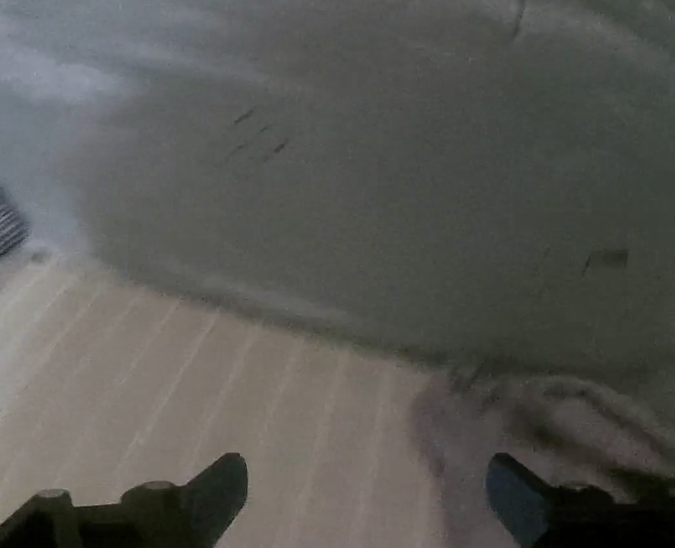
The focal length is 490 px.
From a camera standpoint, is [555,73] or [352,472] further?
[352,472]

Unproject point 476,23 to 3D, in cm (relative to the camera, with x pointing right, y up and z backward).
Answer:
(6.1, 11.8, -19.8)

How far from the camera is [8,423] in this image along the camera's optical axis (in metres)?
0.257

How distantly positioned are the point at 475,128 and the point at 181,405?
23.8 centimetres

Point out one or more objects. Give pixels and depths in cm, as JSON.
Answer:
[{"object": "pale carrot-print sheet", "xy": [367, 135], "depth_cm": 25.8}, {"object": "green grid mat", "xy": [212, 396], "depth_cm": 30.3}]

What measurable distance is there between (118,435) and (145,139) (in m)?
0.192

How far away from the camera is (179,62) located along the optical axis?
0.259 metres

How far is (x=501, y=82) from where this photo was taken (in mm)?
211

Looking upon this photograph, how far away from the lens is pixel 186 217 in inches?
13.18

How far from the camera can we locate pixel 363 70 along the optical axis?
0.235 m

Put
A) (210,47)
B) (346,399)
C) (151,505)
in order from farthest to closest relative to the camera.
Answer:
(346,399)
(210,47)
(151,505)

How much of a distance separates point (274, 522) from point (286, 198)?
0.191m

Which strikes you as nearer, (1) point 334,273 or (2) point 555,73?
(2) point 555,73

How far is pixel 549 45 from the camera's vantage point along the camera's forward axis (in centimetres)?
19.0

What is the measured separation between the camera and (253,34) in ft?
0.778

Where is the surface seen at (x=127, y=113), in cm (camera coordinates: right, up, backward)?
(-14.0, 11.0, -29.3)

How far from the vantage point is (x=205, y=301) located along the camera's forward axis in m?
0.374

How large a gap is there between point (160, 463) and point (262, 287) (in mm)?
147
